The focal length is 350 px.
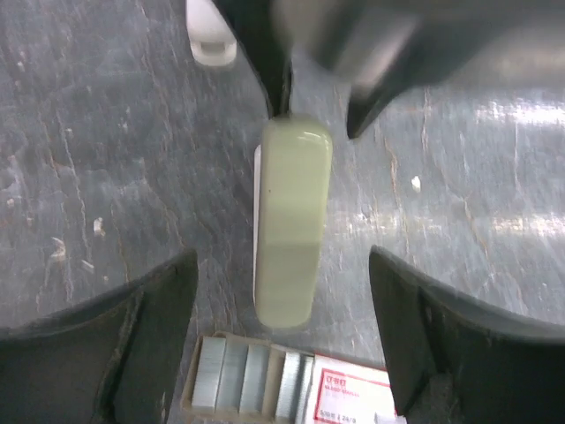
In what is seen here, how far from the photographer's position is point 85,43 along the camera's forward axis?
8.91 inches

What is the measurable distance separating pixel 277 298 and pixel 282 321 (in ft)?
0.051

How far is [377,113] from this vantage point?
0.151 metres

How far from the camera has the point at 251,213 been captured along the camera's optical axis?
216 mm

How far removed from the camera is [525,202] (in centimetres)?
24.2

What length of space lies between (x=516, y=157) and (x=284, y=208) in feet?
0.655

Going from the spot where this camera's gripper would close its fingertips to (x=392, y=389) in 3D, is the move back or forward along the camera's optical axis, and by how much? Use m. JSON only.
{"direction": "back", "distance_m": 0.031}

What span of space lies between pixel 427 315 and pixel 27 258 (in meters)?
0.213

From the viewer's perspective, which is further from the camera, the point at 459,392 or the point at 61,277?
the point at 61,277

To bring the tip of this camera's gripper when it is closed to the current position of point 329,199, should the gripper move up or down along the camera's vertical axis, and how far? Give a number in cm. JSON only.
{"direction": "up", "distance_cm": 2.8}

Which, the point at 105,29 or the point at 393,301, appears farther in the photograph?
the point at 105,29

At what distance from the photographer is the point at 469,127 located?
249 mm

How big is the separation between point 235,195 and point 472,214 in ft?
0.526

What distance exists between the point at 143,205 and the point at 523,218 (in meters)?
0.253

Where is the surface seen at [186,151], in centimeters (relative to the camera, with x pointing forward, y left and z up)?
(22.0, 6.4, 3.9)

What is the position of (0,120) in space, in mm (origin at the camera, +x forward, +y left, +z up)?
(209, 176, 56)

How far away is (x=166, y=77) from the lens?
0.228 metres

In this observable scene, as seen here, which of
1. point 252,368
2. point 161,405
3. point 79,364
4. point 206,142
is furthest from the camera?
point 206,142

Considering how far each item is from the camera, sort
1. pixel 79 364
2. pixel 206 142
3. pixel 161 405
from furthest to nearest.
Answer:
pixel 206 142
pixel 161 405
pixel 79 364

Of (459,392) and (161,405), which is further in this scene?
(161,405)

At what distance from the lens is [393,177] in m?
0.233

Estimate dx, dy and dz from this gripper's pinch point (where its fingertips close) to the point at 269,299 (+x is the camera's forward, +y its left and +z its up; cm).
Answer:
(1.8, 0.6, -2.3)

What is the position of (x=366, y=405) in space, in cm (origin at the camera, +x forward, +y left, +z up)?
(18.5, -4.2, -10.4)

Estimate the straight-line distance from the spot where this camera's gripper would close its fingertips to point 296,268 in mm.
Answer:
13

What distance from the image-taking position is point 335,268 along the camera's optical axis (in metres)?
0.216

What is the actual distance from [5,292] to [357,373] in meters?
0.200

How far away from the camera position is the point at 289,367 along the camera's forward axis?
196 mm
